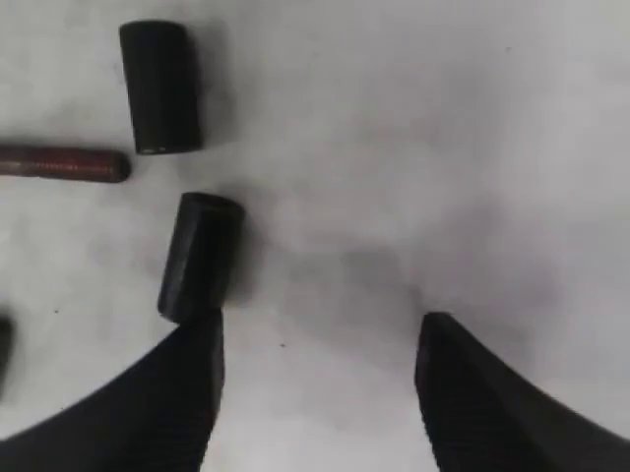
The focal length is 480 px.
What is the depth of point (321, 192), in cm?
13.8
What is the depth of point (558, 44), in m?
0.122
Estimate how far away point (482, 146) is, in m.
0.128
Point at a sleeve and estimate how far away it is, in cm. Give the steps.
Location: (203, 256)
Edge pixels: (169, 253), (234, 268)
Apparent size = √((234 - 169)² + (268 - 253)²) = 67 px
Physical size ≈ 1.8 cm
Depth = focal length × physical size / apparent size = 480 × 1.8 / 67 = 12.9 cm
